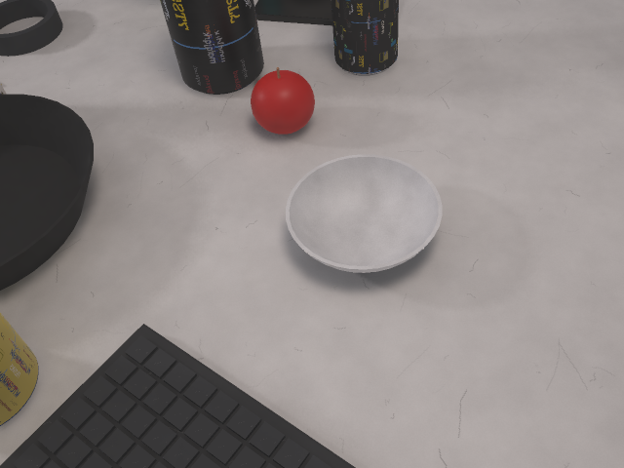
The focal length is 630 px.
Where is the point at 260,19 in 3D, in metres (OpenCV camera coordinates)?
(-0.060, -0.249, 0.738)

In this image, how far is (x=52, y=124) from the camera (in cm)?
60.1

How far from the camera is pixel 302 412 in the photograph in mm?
419

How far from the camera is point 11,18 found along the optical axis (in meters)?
0.783

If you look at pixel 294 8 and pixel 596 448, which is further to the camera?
pixel 294 8

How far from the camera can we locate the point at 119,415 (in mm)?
410

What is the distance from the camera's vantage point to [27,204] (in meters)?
0.566

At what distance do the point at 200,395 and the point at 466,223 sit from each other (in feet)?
0.816

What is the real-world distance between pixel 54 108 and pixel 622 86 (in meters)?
0.541

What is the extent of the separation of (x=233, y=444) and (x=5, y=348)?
161mm

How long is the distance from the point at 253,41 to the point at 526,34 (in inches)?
11.53

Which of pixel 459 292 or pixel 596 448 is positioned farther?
pixel 459 292

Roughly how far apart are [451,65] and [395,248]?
0.253 meters

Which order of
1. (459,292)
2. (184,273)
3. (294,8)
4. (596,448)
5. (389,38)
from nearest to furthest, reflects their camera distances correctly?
(596,448), (459,292), (184,273), (389,38), (294,8)

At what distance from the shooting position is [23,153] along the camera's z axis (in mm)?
612

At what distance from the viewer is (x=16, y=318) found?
0.489 m

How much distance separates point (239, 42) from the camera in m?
0.613

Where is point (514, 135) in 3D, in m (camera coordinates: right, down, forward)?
(0.184, -0.090, 0.576)

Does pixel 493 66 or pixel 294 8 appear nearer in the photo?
pixel 493 66

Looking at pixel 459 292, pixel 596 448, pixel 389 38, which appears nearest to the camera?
pixel 596 448

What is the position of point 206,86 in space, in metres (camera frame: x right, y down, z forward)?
(-0.107, -0.149, 0.641)

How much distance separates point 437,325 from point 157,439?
0.673ft

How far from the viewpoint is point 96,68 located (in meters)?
0.704
